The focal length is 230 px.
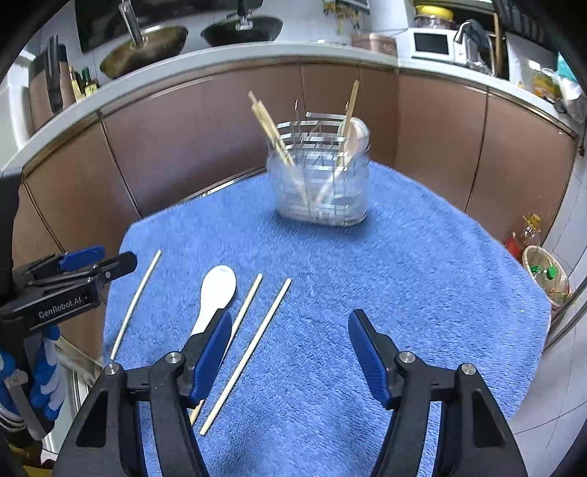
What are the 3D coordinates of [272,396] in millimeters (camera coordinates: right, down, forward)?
(-16, 123, 170)

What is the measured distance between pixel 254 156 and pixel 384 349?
62.9 centimetres

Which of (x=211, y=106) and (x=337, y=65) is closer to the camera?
(x=211, y=106)

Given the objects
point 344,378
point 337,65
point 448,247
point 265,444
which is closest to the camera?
point 265,444

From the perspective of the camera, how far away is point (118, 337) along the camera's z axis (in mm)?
213

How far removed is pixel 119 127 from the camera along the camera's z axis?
1.092 ft

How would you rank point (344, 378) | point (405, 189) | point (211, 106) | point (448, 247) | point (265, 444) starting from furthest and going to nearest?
1. point (211, 106)
2. point (405, 189)
3. point (448, 247)
4. point (344, 378)
5. point (265, 444)

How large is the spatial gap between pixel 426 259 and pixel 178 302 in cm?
32.6

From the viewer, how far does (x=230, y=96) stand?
45.6 cm

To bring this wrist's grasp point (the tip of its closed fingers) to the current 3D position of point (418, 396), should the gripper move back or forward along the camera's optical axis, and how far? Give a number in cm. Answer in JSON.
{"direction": "back", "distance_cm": 7.8}

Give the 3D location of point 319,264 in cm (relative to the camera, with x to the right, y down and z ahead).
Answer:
(3.6, 1.1, 27.7)

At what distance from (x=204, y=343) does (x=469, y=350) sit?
0.242 metres

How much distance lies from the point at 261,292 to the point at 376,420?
0.600ft

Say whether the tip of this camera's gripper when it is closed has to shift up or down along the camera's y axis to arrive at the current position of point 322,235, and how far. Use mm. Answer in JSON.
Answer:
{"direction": "up", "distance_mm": 65}

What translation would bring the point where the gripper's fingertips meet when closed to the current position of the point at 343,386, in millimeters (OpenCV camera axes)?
(45, 78, 40)

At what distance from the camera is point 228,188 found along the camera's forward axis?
467mm

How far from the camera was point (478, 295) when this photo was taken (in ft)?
0.663

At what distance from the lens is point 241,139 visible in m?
0.546

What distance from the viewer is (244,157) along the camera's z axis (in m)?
0.585

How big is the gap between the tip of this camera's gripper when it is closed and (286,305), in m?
0.112

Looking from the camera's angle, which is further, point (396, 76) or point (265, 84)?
point (396, 76)

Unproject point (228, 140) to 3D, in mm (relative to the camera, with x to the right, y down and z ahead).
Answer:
(-164, -304, 527)

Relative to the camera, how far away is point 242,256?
305mm

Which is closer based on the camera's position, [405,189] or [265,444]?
[265,444]

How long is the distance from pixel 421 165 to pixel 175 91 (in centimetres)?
109.2

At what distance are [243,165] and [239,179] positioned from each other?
43mm

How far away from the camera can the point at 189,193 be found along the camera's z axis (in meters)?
0.541
